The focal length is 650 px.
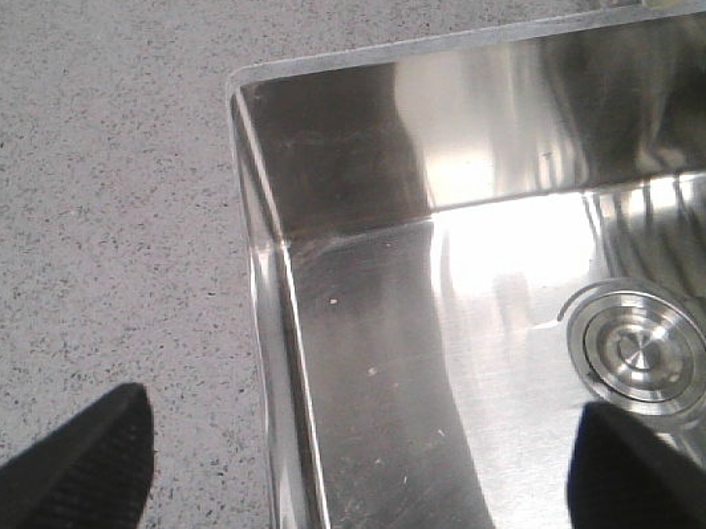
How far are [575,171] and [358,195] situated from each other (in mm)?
197

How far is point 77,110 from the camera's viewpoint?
16.43 inches

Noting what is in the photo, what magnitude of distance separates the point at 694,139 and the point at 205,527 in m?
0.52

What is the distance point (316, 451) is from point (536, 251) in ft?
0.85

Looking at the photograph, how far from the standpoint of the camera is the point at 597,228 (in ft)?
1.95

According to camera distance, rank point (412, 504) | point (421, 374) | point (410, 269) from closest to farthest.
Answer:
point (412, 504), point (421, 374), point (410, 269)

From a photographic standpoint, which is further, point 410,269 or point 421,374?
point 410,269

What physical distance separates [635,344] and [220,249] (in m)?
0.36

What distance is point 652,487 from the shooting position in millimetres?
90

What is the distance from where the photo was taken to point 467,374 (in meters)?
0.52

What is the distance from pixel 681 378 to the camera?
0.52 meters

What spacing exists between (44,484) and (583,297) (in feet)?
1.75

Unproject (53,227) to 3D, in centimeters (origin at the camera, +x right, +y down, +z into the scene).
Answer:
(-17.3, -2.1, 37.1)

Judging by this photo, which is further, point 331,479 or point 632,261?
point 632,261

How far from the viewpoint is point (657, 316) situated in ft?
1.81

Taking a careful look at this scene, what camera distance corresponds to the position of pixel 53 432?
93 millimetres

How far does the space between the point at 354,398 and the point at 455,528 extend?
11.5cm

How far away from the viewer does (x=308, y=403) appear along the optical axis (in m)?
0.50

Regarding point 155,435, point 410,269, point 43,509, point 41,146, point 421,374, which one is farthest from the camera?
point 410,269

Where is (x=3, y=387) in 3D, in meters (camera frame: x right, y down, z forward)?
(-0.174, 0.061, 0.322)

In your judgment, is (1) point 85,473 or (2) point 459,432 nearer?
(1) point 85,473

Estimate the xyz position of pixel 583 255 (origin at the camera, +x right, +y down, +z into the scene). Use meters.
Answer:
(0.201, -0.008, 0.581)

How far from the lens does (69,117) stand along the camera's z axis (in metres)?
0.41
